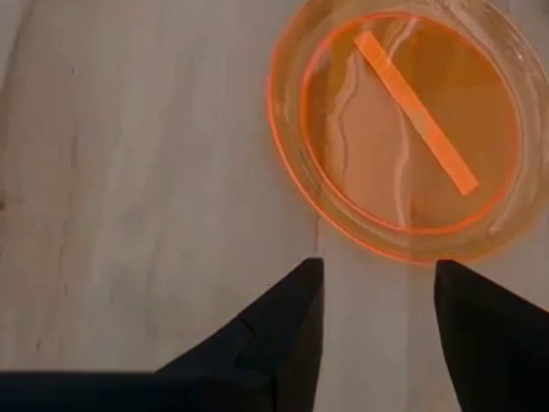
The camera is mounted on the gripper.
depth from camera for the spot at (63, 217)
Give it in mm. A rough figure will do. 203 mm
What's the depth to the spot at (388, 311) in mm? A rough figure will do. 212 mm
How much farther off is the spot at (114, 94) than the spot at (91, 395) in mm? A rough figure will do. 181 mm
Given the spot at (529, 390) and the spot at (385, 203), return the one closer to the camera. the spot at (529, 390)
